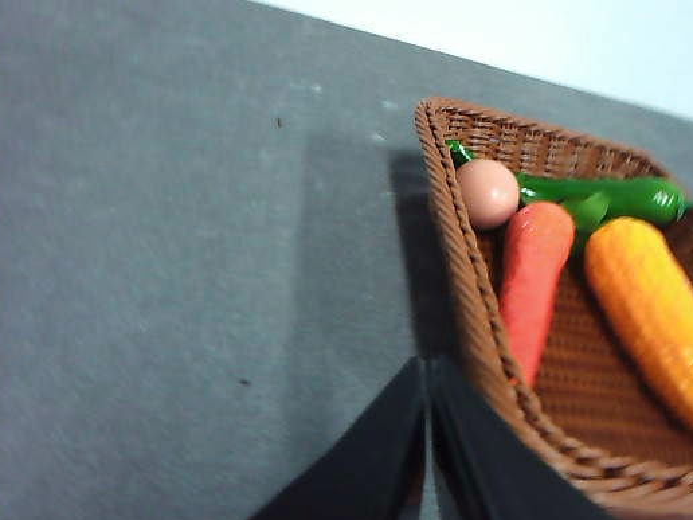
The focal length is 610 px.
By how much, and which way, is the basket near (688, 474) off to the side of the gripper (cm)? Return JSON. Positive means left.
=> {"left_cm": -8.7}
what's the forward distance to the basket near (688, 474) from the fingertips along the gripper's pointing direction
[cm] Return JSON.
=> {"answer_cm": 6.0}
